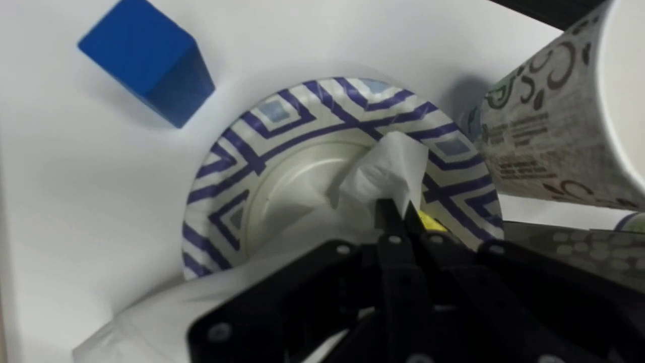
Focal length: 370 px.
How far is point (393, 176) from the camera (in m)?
0.170
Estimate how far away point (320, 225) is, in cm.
18.7
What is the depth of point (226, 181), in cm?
19.0
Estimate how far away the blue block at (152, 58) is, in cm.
14.4
